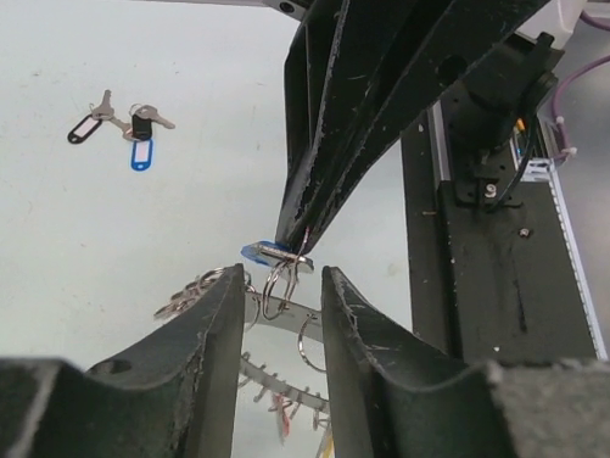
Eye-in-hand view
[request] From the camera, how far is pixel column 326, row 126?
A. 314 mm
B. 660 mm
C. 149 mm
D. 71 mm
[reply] C
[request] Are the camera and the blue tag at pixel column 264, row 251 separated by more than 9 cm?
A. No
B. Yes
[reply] B
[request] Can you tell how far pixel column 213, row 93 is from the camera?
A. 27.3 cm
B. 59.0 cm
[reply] B
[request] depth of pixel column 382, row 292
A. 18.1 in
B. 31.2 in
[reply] A
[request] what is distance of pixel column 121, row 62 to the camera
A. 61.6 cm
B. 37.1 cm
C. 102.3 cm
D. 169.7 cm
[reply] A
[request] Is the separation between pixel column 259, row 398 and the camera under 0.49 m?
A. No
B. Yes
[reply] B
